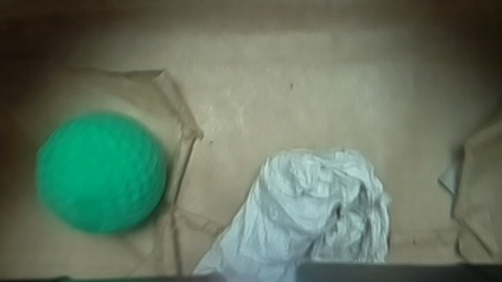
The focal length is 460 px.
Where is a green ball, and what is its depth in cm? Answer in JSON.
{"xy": [100, 163], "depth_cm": 13.9}
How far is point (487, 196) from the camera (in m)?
0.17
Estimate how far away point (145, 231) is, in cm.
17.1
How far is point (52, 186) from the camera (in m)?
0.14
